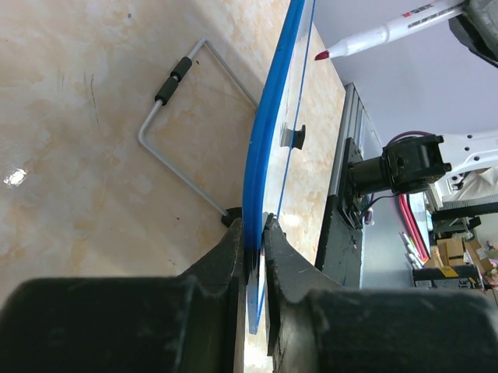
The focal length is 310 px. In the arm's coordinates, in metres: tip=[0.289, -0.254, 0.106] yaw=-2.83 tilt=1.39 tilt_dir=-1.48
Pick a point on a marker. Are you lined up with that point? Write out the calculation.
Marker: at (429, 15)
Going straight down, the gripper lands at: (146, 251)
Gap right in the image ≈ 0.016 m
Gap up in the image ≈ 0.090 m
Image right, in the arm's axes = (cos(yaw), sin(yaw)) = (cos(-2.83), sin(-2.83)) = (-0.952, -0.307)
Image up, in the arm's axes = (-sin(yaw), cos(yaw)) = (0.307, -0.952)
Move = gap right × image right + gap up × image up = 0.016 × (-0.952, -0.307) + 0.090 × (0.307, -0.952) = (0.012, -0.091) m
Goal = tip + move = (0.289, -0.254) + (0.012, -0.091) = (0.301, -0.345) m
Distance to move = √(0.012² + (-0.091)²) = 0.092 m
Lined up (within 0.02 m)? 0.092 ≥ 0.02, so no
